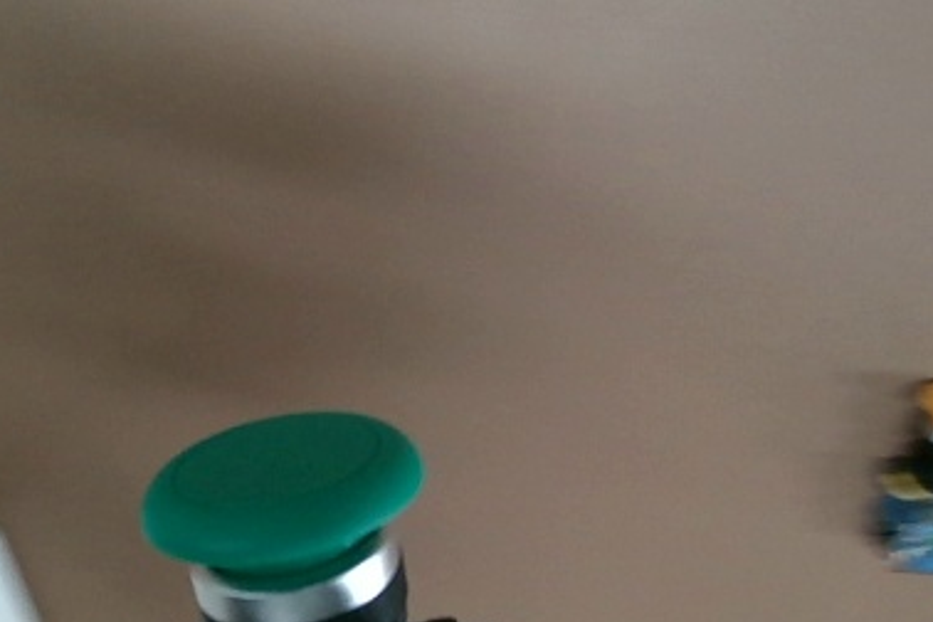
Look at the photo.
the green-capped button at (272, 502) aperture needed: 4 centimeters
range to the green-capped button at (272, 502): 13 centimeters
